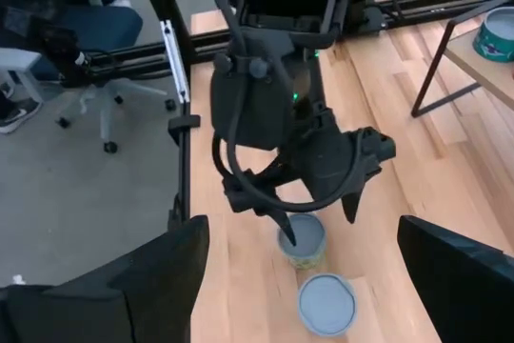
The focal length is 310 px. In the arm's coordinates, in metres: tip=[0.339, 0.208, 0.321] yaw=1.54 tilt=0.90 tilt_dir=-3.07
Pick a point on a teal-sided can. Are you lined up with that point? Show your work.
Teal-sided can: at (508, 29)
Spot straight below the gripper: (320, 314)
Error right in the image ~ 0.255 m
Error up in the image ~ 0.308 m
Image right, in the arm's axes = (cos(yaw), sin(yaw)) = (cos(1.54), sin(1.54)) = (0.031, 1.000)
Image up, in the arm's axes = (-sin(yaw), cos(yaw)) = (-1.000, 0.031)
Move = error right * image right + error up * image up = 0.255 * (0.031, 1.000) + 0.308 * (-1.000, 0.031) = (-0.300, 0.265) m
Target = tip + move = (0.339, 0.208) + (-0.300, 0.265) = (0.039, 0.473) m
Length of the move = sqrt((-0.300)**2 + 0.265**2) = 0.400 m
Lined up (within 0.02 m)? 0.400 >= 0.02, so no
